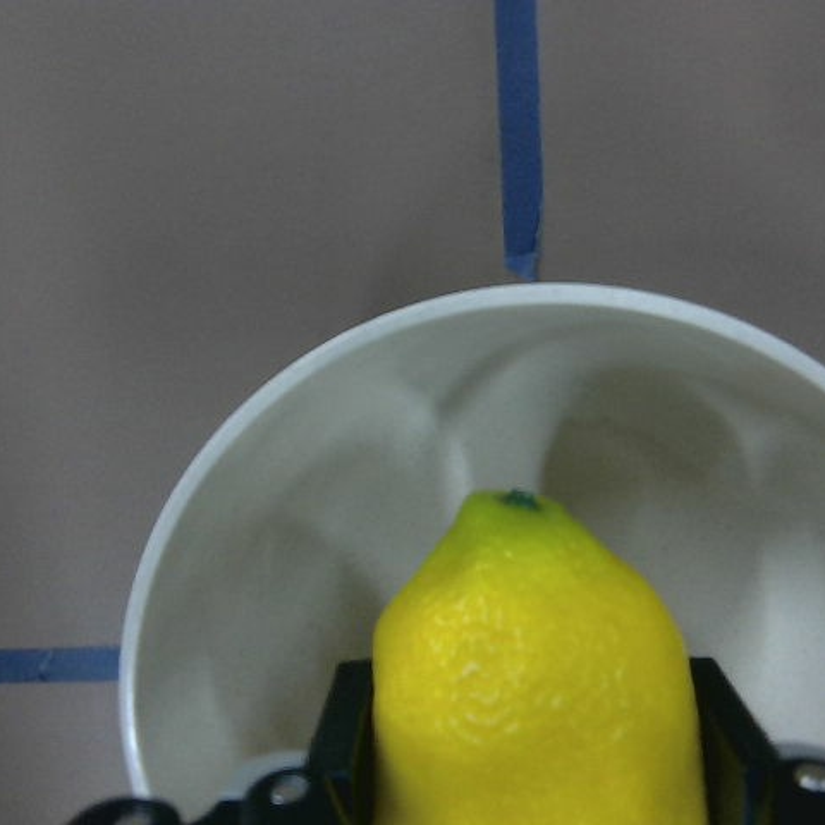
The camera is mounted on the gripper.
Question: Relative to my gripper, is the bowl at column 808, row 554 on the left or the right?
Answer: Right.

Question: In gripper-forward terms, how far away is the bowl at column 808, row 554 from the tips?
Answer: 0.025 m.

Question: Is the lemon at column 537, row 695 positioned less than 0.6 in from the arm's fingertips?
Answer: No.

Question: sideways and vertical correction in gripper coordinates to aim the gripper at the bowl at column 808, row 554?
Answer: Right: 0.066 m / up: 0.023 m.

